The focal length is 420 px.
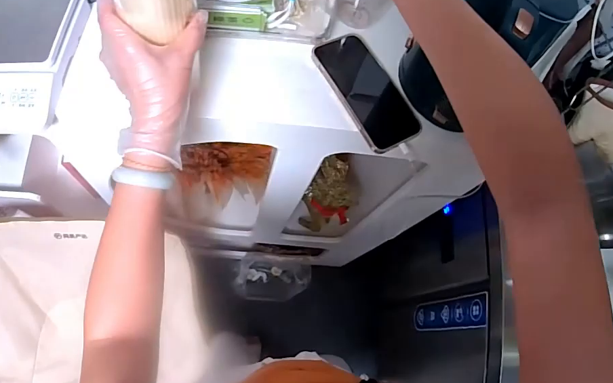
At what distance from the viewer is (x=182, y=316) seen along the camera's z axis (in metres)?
0.870

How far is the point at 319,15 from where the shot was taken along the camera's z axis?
1.572ft

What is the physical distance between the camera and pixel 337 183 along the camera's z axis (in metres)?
0.891

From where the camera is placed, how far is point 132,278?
0.344 m

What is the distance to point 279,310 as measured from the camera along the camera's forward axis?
1.345m

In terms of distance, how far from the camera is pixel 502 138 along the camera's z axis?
0.928 feet

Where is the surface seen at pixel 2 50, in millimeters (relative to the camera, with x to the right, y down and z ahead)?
(-373, -194, 407)

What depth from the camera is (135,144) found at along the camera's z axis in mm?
354

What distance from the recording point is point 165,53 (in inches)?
13.75

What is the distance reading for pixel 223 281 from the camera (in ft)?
3.334

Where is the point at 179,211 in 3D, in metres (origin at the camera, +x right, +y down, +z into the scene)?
(-0.269, 0.043, 0.858)

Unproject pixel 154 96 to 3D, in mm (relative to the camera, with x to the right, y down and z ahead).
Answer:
(-134, -87, 351)

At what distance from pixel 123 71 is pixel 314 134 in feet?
0.874
